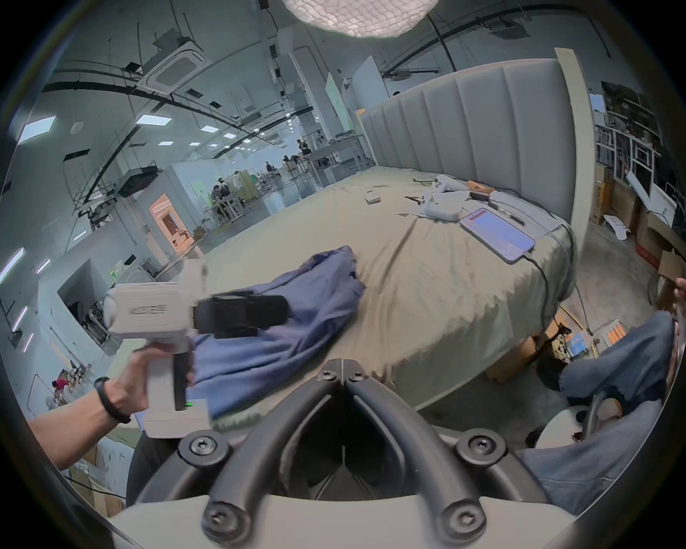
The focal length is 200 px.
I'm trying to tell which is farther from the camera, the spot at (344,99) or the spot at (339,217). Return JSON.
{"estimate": "spot at (344,99)"}

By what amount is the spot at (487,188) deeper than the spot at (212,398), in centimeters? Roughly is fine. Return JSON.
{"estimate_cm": 20}

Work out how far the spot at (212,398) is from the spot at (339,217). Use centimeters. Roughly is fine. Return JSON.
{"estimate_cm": 60}

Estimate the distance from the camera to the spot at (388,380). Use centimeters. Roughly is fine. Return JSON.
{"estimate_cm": 23}

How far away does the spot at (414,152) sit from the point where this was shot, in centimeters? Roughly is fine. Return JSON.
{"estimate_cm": 71}

